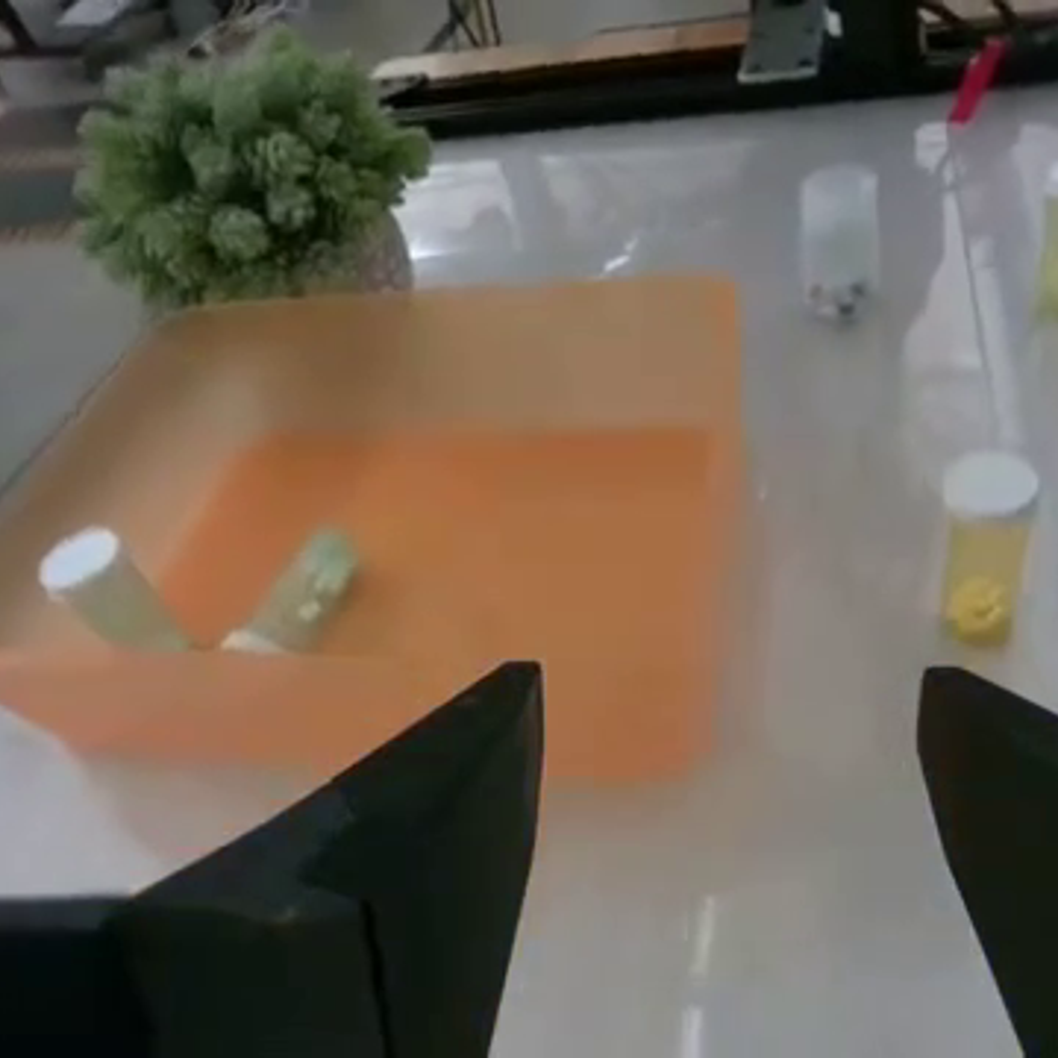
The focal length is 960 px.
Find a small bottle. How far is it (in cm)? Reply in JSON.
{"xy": [988, 483], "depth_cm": 27.4}
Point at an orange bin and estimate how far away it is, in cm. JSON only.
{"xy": [480, 424], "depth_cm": 41.6}
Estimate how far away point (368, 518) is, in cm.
38.9
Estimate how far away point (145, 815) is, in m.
0.302
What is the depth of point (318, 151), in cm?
40.2
